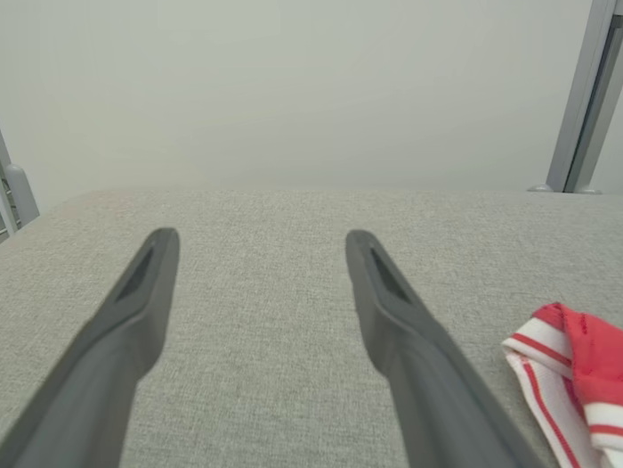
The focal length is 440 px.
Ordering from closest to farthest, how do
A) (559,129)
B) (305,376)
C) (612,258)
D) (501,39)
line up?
(305,376)
(612,258)
(501,39)
(559,129)

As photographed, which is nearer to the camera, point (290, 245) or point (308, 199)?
point (290, 245)

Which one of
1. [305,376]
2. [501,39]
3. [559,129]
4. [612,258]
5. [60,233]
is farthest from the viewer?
[559,129]

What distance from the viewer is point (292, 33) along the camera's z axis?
0.647 metres

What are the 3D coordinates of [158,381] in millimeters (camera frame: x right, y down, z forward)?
(-82, 80, 231)

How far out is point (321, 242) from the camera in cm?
34.4

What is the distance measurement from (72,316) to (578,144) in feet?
2.438

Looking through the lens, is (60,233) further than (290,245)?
Yes

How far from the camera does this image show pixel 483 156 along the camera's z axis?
714 millimetres

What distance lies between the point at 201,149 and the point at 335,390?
2.062 ft

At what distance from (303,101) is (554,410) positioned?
1.922 feet

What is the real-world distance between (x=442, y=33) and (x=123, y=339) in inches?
26.26

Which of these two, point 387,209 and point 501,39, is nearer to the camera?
point 387,209

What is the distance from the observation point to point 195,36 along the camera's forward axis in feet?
2.177

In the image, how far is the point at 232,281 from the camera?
11.91 inches

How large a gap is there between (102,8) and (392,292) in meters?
0.764

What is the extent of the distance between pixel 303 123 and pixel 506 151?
0.325 metres

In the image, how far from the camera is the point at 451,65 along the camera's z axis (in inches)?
25.46

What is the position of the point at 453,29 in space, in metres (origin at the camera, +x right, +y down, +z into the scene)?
(0.200, -0.289, 0.620)

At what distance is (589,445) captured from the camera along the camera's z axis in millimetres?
199

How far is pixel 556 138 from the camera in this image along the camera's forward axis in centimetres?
68.7

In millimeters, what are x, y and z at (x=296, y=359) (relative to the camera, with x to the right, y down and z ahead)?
(-9, 69, 243)

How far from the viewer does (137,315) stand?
75 mm
